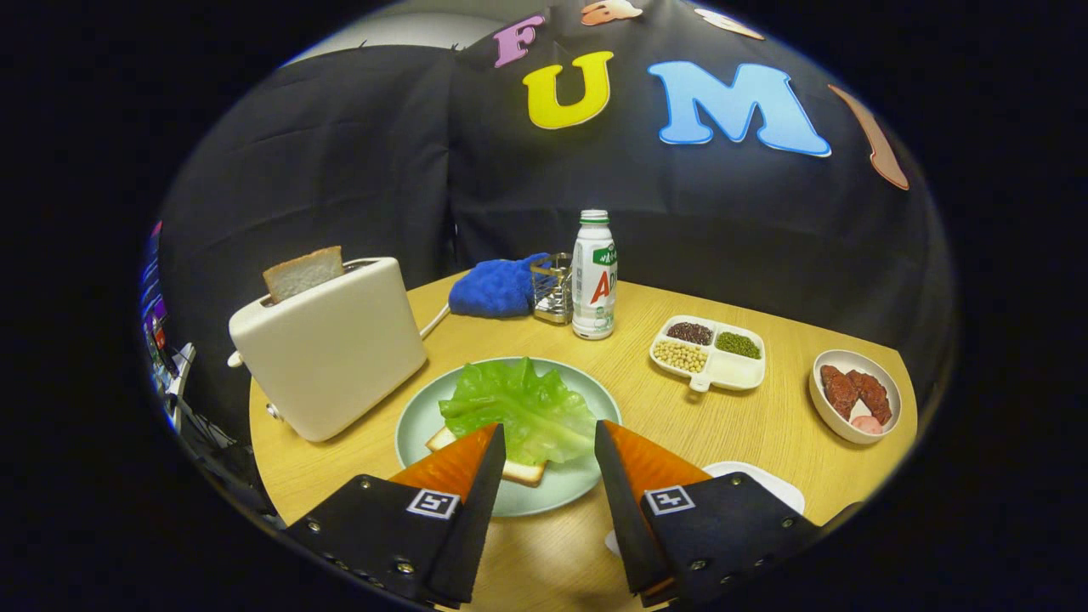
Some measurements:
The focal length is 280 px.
Before I pick it up, is the white drink bottle located at <593, 276> wider than 10 centimetres? Yes or no? no
which one closer to camera, the white drink bottle located at <593, 276> or the blue cloth located at <497, 288>? the white drink bottle
Find which of the pale green plate located at <586, 480> and the round wooden table located at <765, 425> lies farther from the camera. the round wooden table
Which has the larger depth value, the white toaster located at <331, 353> or the small metal rack located at <552, 289>? the small metal rack
